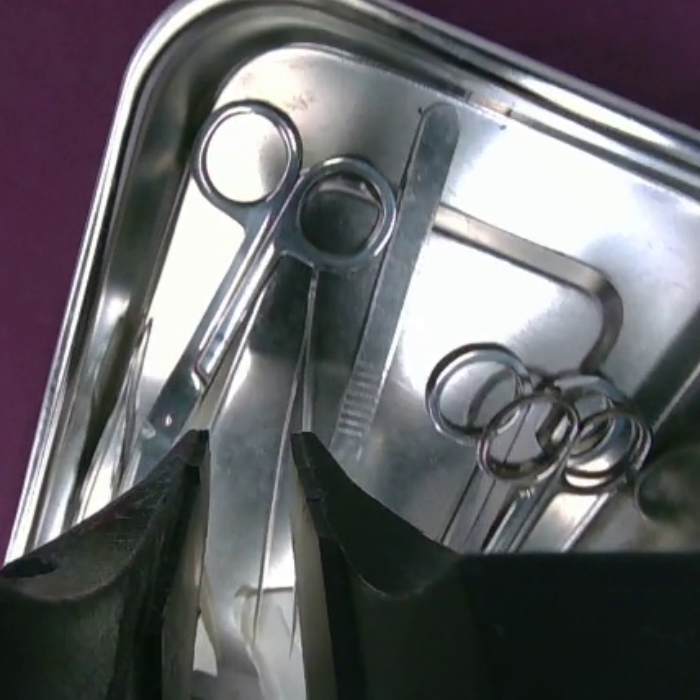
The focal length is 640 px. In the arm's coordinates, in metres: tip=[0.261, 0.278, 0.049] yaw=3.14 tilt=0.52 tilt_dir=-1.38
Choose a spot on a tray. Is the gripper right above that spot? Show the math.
Tray: at (566, 169)
Where the gripper would land: (265, 382)
Gap right in the image ≈ 0.071 m
Gap up in the image ≈ 0.060 m
Image right, in the arm's axes = (cos(yaw), sin(yaw)) = (cos(3.14), sin(3.14)) = (-1.000, 0.002)
Image up, in the arm's axes = (-sin(yaw), cos(yaw)) = (-0.002, -1.000)
Move = gap right · image right + gap up · image up = 0.071 · (-1.000, 0.002) + 0.060 · (-0.002, -1.000) = (-0.071, -0.060) m
Goal = tip + move = (0.261, 0.278) + (-0.071, -0.060) = (0.190, 0.218) m
Length of the move = √((-0.071)² + (-0.060)²) = 0.093 m
Lined up (within 0.02 m)? 0.093 ≥ 0.02, so no
